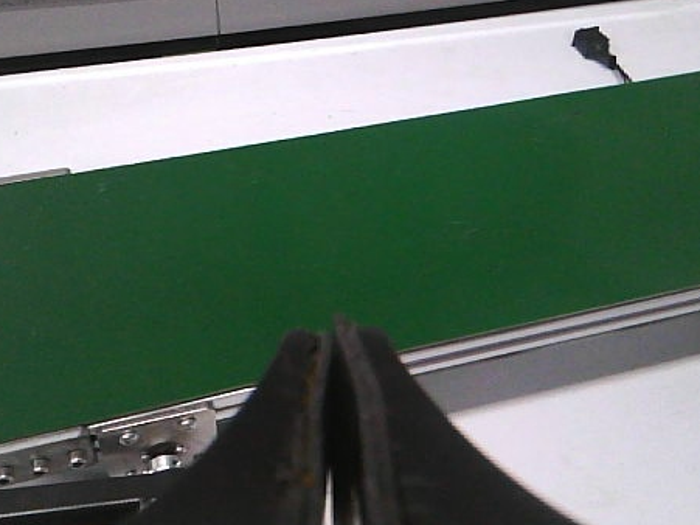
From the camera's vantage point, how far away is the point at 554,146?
1.421 ft

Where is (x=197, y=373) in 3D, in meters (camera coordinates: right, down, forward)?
(-0.067, 0.048, 0.336)

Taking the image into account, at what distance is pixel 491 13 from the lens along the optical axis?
0.632 m

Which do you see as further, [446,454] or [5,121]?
[5,121]

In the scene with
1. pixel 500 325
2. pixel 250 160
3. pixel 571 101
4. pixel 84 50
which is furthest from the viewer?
pixel 84 50

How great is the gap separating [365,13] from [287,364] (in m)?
0.539

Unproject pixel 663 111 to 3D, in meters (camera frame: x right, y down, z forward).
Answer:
(0.186, -0.090, 0.455)

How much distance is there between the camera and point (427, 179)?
0.414m

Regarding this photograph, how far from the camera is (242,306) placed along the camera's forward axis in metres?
0.359

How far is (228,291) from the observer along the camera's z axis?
364mm

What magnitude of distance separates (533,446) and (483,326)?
0.081 metres

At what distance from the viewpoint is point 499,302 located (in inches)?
14.44

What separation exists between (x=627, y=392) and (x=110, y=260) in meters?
0.279

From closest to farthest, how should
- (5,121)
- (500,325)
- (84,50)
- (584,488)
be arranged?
(500,325) → (584,488) → (5,121) → (84,50)

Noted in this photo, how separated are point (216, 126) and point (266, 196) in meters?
0.150

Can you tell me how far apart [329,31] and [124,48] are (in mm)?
161

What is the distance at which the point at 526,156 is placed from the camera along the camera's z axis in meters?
0.428

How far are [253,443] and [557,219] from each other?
34.0 centimetres

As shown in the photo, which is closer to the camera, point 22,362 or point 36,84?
point 22,362

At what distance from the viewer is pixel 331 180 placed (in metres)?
0.410

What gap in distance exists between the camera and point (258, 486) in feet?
0.244

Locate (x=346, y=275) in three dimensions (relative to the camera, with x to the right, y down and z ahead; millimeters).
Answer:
(-2, 6, 373)
